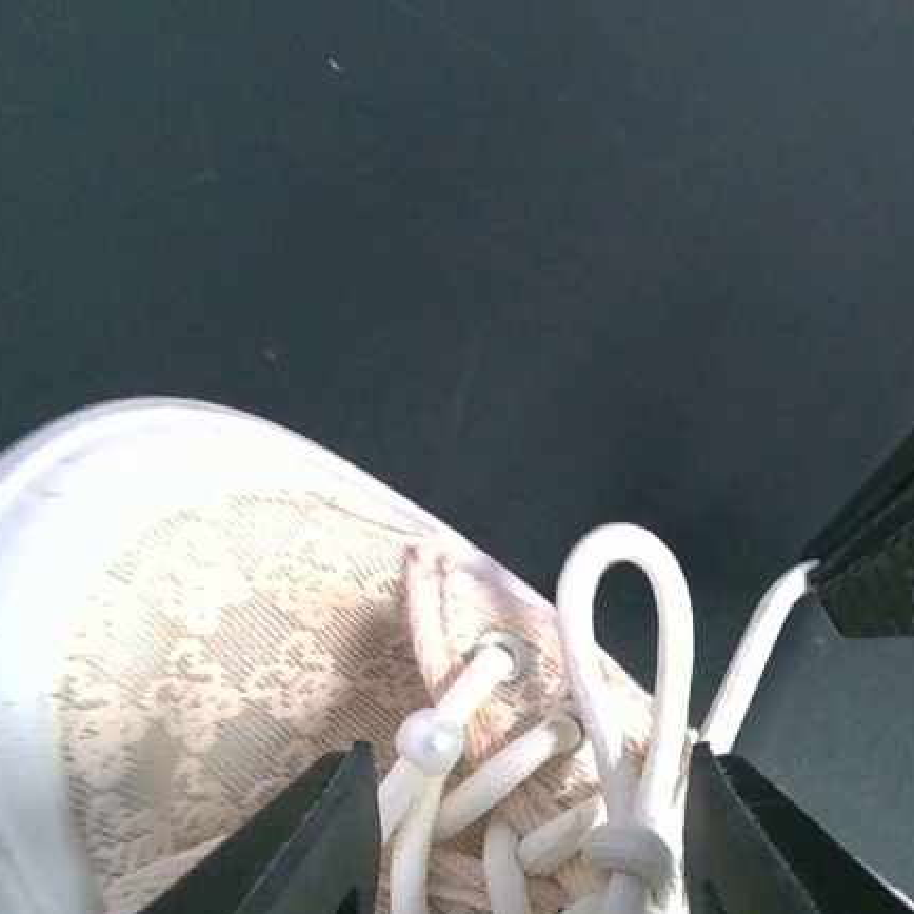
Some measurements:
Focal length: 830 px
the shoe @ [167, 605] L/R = left
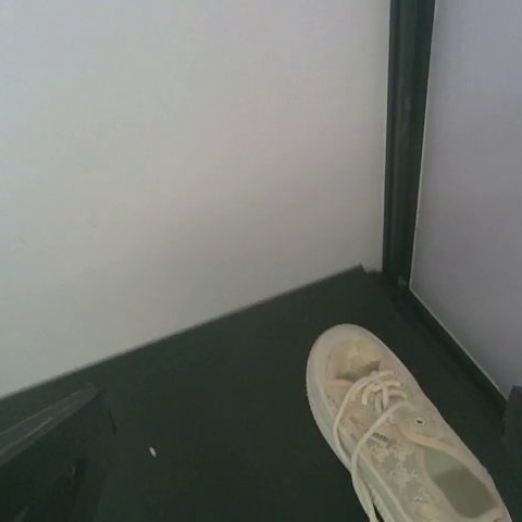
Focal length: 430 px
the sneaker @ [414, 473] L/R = right
